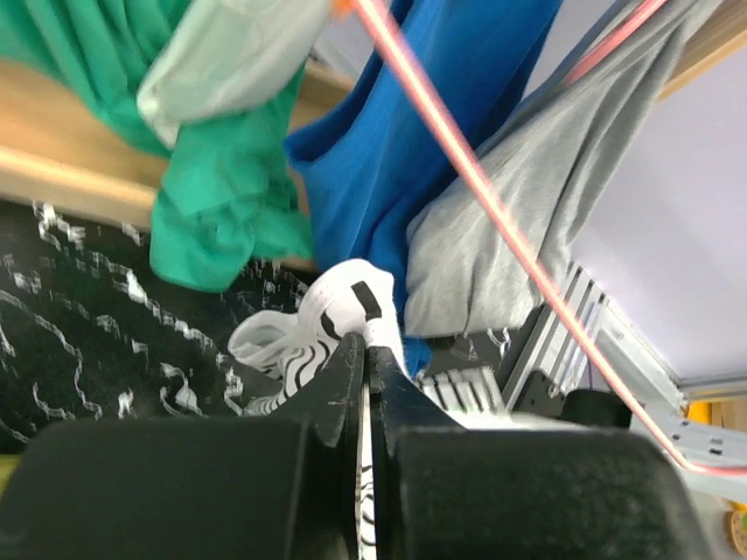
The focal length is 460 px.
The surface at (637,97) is 0.285m above the tabletop.
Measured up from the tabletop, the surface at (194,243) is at 0.032m.
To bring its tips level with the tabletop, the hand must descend 0.315m.
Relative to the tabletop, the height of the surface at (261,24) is 0.258m.
